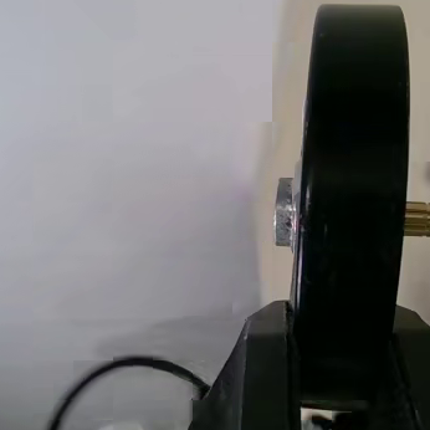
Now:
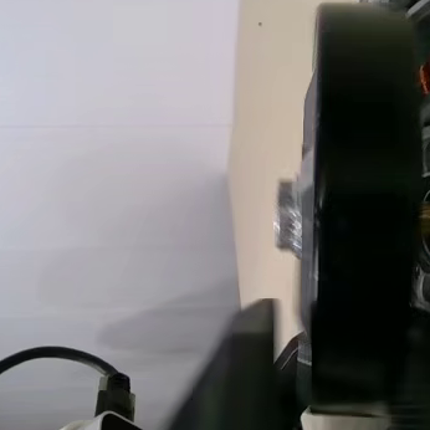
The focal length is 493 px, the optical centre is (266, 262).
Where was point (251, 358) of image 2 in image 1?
on the gripper
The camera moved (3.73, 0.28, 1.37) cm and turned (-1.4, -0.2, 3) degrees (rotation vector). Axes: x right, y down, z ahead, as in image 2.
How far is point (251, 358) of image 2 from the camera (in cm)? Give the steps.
In image 1: it moves with the camera, so can't triangulate
Depth ≈ 7.6 cm
